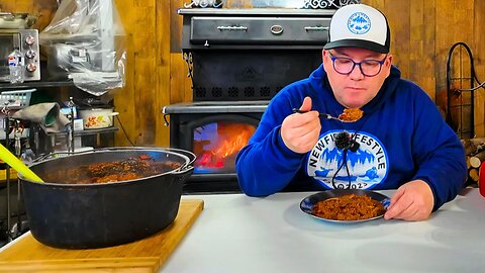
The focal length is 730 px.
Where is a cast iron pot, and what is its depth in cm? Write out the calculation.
Location: (104, 200)
Opposite edges: (27, 214), (191, 172)
Size in the image = √((191 - 27)² + (214 - 172)²) = 169 px
Actual size ≈ 37.9 cm
Depth = focal length · actual size / size in the image = 730 · 37.9 / 169 = 163.7 cm
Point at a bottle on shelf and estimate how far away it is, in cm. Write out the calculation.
Location: (16, 67)
Opposite edges: (15, 49), (17, 82)
Size in the image = √((17 - 15)² + (82 - 49)²) = 33 px
Actual size ≈ 16.4 cm
Depth = focal length · actual size / size in the image = 730 · 16.4 / 33 = 362.8 cm
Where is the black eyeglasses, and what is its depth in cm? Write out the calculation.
Location: (351, 65)
Opposite edges: (331, 62), (381, 68)
Size in the image = √((381 - 331)² + (68 - 62)²) = 50 px
Actual size ≈ 14.7 cm
Depth = focal length · actual size / size in the image = 730 · 14.7 / 50 = 214.6 cm
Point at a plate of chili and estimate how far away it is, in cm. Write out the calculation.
Location: (346, 205)
Opposite edges: (300, 205), (388, 205)
Size in the image = 388 - 300 = 88 px
Actual size ≈ 22.9 cm
Depth = focal length · actual size / size in the image = 730 · 22.9 / 88 = 190.0 cm
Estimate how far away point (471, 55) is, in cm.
434.1
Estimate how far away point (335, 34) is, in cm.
219.7
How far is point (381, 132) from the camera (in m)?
2.34
